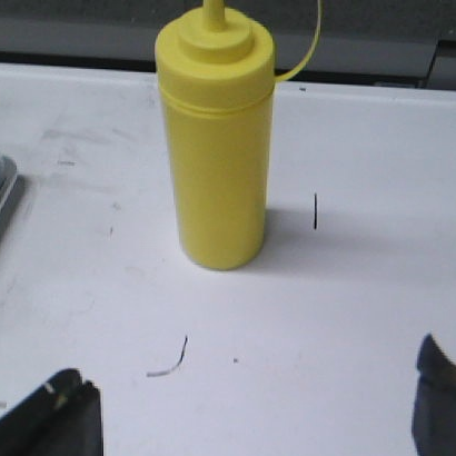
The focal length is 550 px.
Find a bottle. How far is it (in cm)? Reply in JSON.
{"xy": [215, 55], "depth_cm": 26.3}
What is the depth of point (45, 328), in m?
0.36
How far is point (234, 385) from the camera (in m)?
0.34
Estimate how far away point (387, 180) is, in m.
0.45
